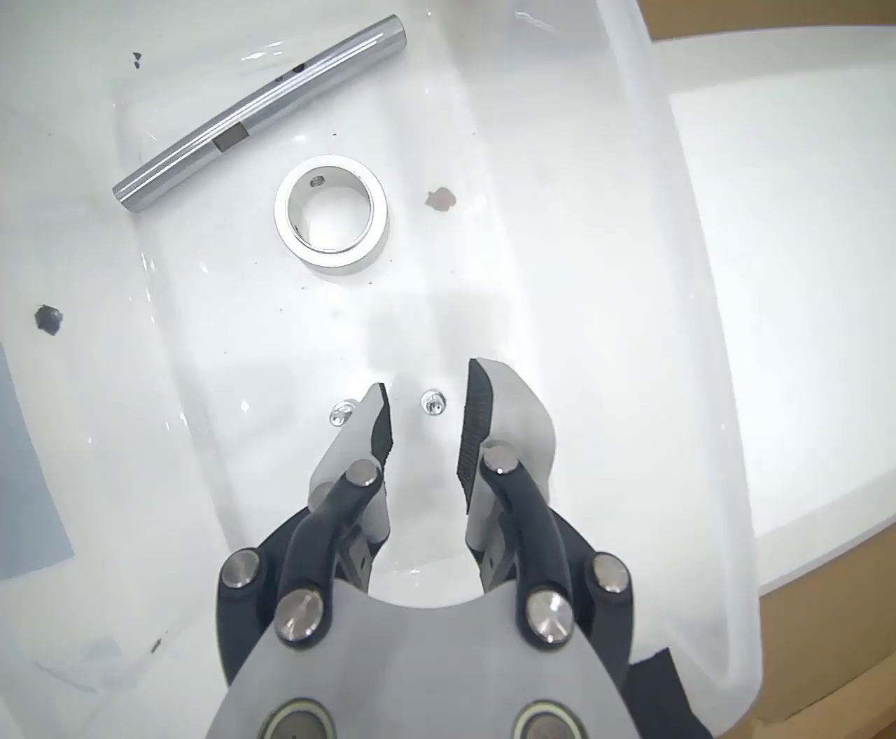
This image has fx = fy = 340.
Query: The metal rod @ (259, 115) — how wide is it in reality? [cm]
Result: 1.5 cm
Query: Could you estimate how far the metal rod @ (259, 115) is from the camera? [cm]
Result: 15.1 cm
